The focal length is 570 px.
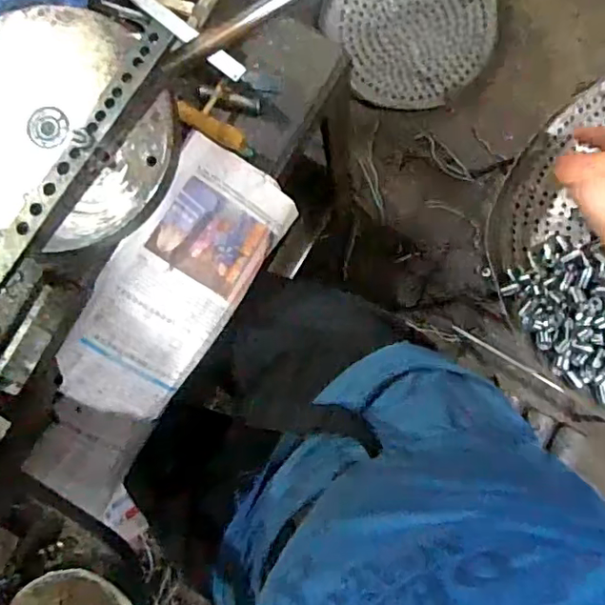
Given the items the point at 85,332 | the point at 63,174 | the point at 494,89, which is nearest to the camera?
the point at 63,174

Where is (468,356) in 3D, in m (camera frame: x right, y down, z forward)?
(0.379, 0.124, 1.278)

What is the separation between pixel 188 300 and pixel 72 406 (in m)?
0.152

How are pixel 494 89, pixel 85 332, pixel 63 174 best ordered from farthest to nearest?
pixel 494 89, pixel 85 332, pixel 63 174

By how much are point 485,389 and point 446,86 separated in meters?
0.955

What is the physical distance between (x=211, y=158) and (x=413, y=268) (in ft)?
2.678

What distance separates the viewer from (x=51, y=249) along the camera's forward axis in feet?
1.487

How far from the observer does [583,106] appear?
1.984 ft

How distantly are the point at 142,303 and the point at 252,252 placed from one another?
0.117 m

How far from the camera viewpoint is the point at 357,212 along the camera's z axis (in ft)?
4.266

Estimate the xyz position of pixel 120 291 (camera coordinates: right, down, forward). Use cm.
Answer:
(-17.4, -1.1, 55.4)

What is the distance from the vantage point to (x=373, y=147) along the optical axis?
4.344 ft

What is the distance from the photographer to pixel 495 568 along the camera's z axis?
0.839 ft

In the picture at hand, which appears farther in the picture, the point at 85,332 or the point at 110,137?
the point at 85,332

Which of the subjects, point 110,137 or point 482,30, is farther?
point 482,30

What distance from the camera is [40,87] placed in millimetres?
462

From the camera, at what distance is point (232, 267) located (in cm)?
57.1

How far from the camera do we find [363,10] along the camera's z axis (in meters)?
1.322

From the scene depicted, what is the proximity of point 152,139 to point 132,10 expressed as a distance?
0.222m

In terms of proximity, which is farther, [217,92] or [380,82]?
[380,82]

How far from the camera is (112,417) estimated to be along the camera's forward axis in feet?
1.870

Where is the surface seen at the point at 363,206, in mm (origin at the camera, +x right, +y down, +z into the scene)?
(141, -219, 1302)

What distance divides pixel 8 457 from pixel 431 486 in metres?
0.321
